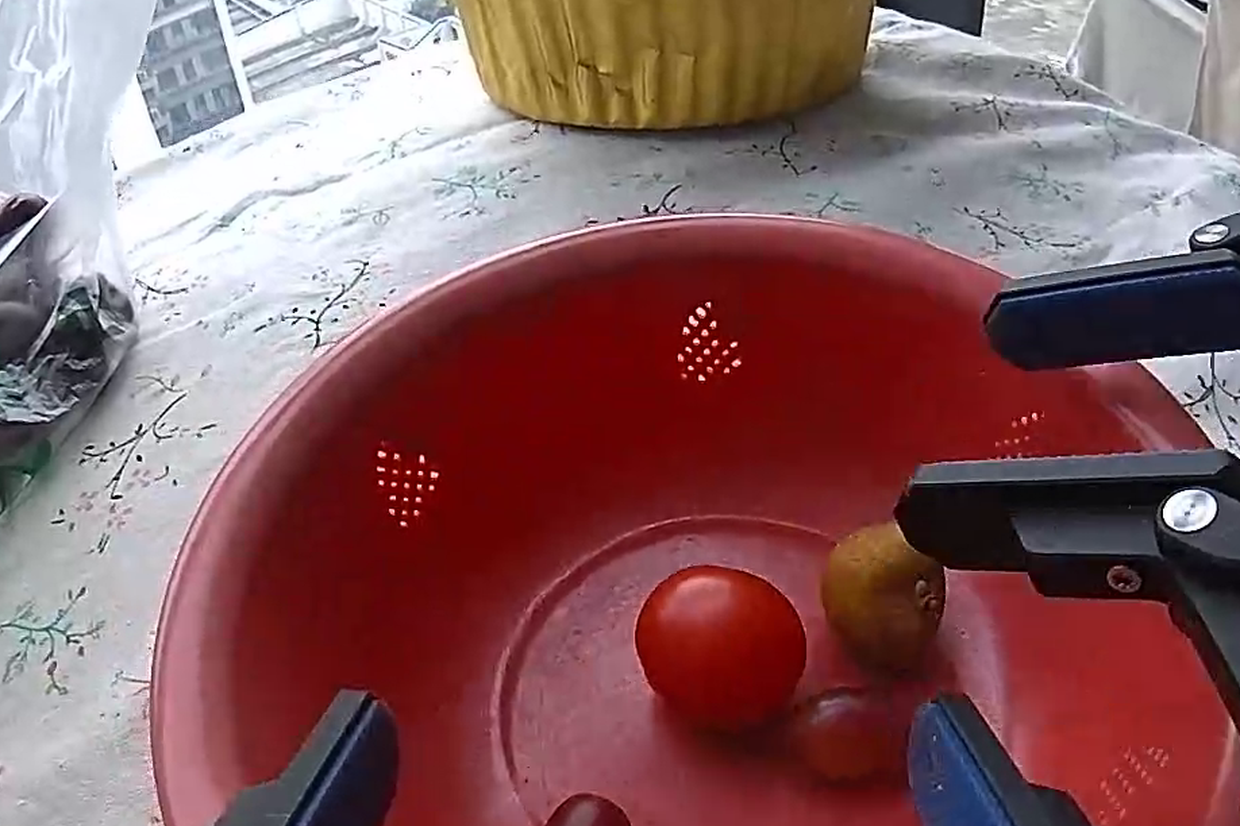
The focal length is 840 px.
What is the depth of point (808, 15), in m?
0.312
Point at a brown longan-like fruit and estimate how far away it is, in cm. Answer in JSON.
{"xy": [880, 594], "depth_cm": 16.1}
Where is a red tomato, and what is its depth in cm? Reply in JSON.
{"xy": [723, 647], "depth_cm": 15.3}
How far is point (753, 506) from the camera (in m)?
0.205
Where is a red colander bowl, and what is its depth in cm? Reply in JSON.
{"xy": [545, 378], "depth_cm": 19.4}
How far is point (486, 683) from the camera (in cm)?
17.6
